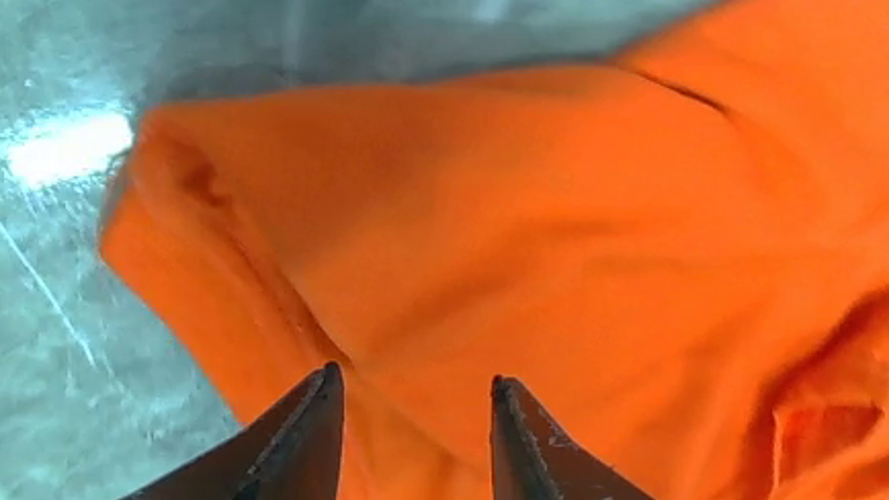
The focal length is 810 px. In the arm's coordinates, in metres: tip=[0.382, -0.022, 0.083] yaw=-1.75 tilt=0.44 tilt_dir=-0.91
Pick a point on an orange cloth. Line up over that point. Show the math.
Orange cloth: at (785, 248)
Where the gripper would land: (356, 253)
Error right in the picture ≈ 0.139 m
Error up in the picture ≈ -0.026 m
Picture right, in the arm's axes = (cos(yaw), sin(yaw)) = (cos(-1.75), sin(-1.75)) = (-0.178, -0.984)
Picture up, in the arm's axes = (-sin(yaw), cos(yaw)) = (0.984, -0.178)
Move = error right × picture right + error up × picture up = 0.139 × (-0.178, -0.984) + (-0.026) × (0.984, -0.178) = (-0.050, -0.132) m
Goal = tip + move = (0.382, -0.022) + (-0.050, -0.132) = (0.332, -0.154) m
Distance to move = √((-0.050)² + (-0.132)²) = 0.141 m
Already lined up (within 0.02 m)? 0.141 ≥ 0.02, so no
